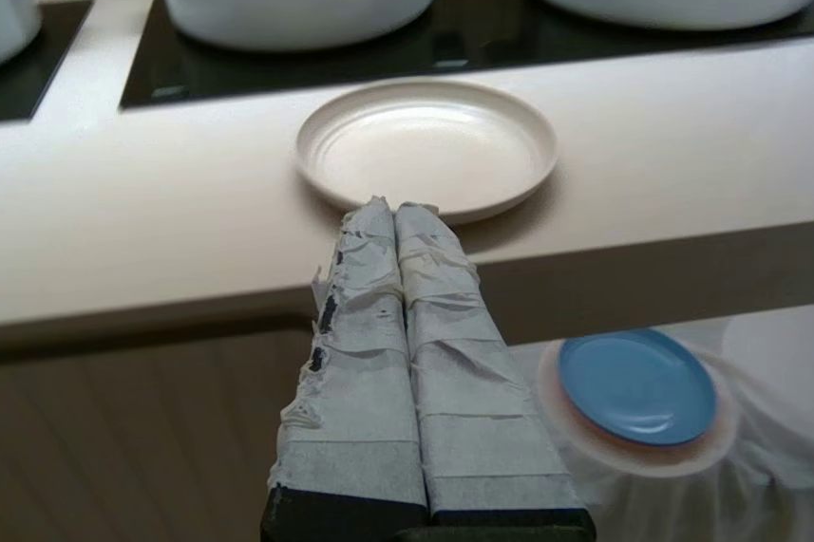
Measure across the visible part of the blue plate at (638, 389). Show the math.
True size ≈ 19.3 cm
Endpoints: (569, 398), (710, 380)
Size in the image = √((710 − 569)² + (398 − 380)²) = 142 px
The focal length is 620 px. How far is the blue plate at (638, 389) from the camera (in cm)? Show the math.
Distance from the camera = focal length × true size / size in the image = 620 × 19.3 / 142 = 84.3 cm
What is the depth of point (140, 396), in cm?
43.5
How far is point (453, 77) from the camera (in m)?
0.61
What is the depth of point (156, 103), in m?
0.60
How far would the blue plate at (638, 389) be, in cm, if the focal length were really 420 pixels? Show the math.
Distance from the camera = focal length × true size / size in the image = 420 × 19.3 / 142 = 57.1 cm
